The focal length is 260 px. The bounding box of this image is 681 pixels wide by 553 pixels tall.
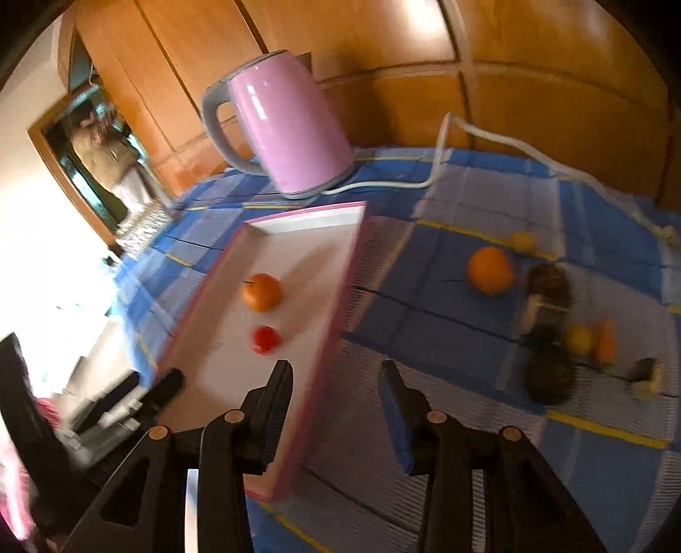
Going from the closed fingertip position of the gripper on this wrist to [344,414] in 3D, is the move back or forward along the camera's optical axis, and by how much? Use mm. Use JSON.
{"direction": "forward", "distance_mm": 49}

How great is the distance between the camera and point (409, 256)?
0.832 feet

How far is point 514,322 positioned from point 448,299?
6.3cm

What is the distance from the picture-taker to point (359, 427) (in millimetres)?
169

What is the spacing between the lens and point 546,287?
0.164m

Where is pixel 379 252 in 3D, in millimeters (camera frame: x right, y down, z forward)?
(47, -46, 268)

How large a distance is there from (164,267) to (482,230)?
22.50 inches

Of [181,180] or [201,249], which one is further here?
[181,180]

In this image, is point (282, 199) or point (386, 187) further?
point (282, 199)

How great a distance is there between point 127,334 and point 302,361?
39.7 cm

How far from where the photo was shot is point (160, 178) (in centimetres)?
115.7

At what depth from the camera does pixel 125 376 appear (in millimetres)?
176

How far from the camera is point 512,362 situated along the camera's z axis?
161mm

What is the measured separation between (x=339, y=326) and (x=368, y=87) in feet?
1.432

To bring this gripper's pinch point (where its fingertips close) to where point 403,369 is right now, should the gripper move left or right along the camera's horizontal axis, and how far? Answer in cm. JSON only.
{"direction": "right", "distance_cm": 5.0}

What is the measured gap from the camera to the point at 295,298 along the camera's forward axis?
265 mm

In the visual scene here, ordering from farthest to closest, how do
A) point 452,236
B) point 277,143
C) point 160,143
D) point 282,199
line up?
1. point 160,143
2. point 282,199
3. point 277,143
4. point 452,236

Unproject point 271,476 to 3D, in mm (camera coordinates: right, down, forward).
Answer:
(-48, 134, 159)

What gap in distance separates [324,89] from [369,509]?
62.7 cm

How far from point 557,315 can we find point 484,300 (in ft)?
0.231

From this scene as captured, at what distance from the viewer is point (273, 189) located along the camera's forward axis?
482 millimetres

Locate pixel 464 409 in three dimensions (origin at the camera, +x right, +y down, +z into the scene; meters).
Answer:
(0.090, 0.078, 0.154)

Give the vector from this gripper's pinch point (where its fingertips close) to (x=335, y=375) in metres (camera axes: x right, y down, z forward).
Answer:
(-0.001, 0.026, 0.072)

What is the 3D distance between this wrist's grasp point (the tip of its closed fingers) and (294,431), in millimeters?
59

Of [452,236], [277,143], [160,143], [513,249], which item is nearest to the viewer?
[513,249]

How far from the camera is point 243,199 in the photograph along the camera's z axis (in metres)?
0.515

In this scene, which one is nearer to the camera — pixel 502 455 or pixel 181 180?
pixel 502 455
